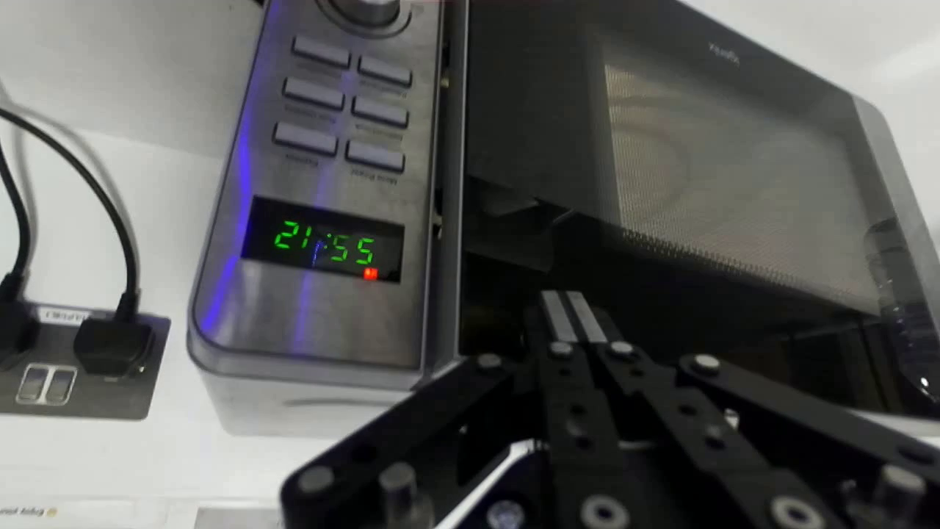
How long is the display, as best you can tell? In cm, please. A rough figure will do.

5

Which one's further back, the control panel or the black door?

black door

What's the straight distance from the display at [324, 242] over to the control panel at [338, 316]? In cm, please. A rough figure will do.

3

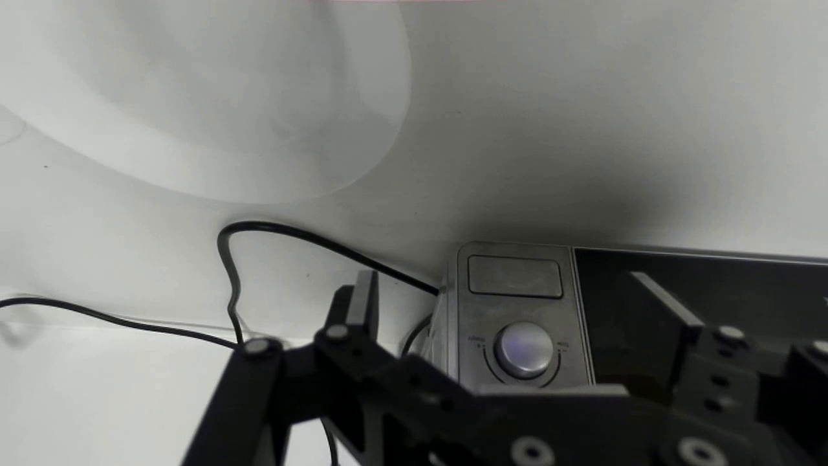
Which one's further back, the white plate or the grey microwave?

grey microwave

What's the straight distance from the grey microwave at [511, 276] over to the silver round knob at [524, 351]? In cm, please. A rough figure will do.

5

